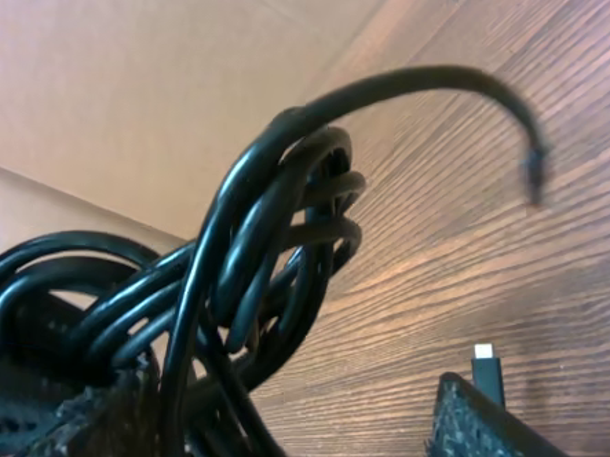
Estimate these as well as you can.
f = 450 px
Which one is closer to the lens, the spot at pixel (601, 175) or the spot at pixel (178, 142), in this image? Format: JSON Answer: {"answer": "spot at pixel (601, 175)"}
What's the spatial distance between the spot at pixel (350, 428) and the spot at pixel (222, 65)? (Unit: centimetres) Round it. Format: JSON Answer: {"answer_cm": 54}
What's the z-distance of the spot at pixel (563, 355) from the camera? (Unit: centimetres) Round it. Format: JSON Answer: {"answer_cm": 21}
